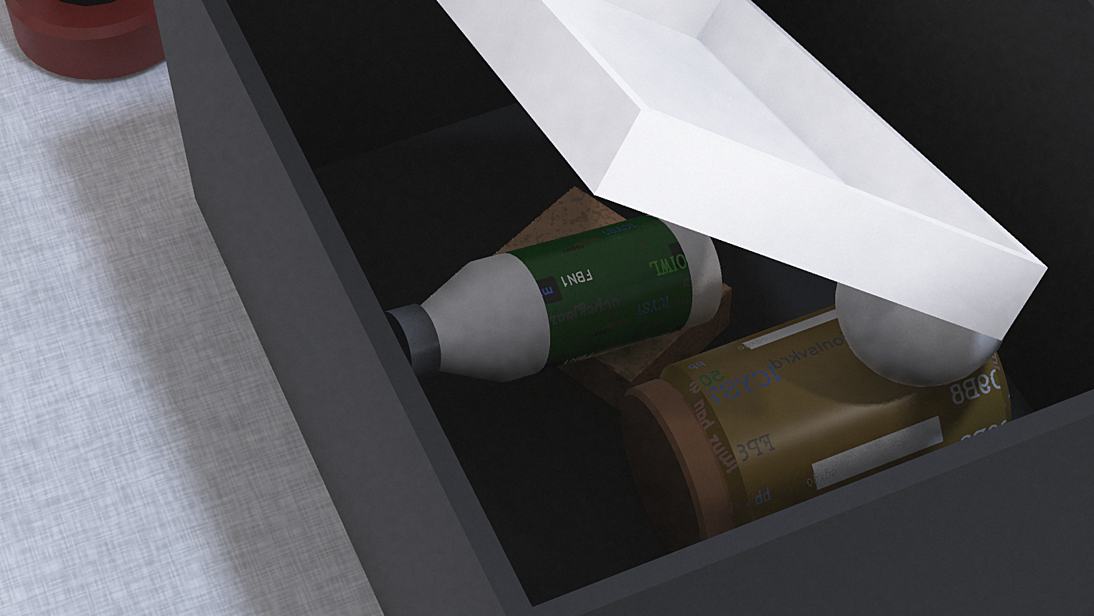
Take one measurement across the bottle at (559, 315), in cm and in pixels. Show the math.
Real size: about 5.0 cm
Endpoints: (538, 243), (573, 362)
Apparent size = sqrt((573 - 538)^2 + (362 - 243)^2) = 124 px
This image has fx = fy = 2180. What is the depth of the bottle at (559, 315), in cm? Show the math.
Depth = focal length * real size / apparent size = 2180 * 5.0 / 124 = 87.9 cm
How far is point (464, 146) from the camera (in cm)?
104.5
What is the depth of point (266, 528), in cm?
91.4
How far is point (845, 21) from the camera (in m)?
0.99
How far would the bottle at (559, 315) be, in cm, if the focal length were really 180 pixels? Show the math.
Depth = focal length * real size / apparent size = 180 * 5.0 / 124 = 7.3 cm
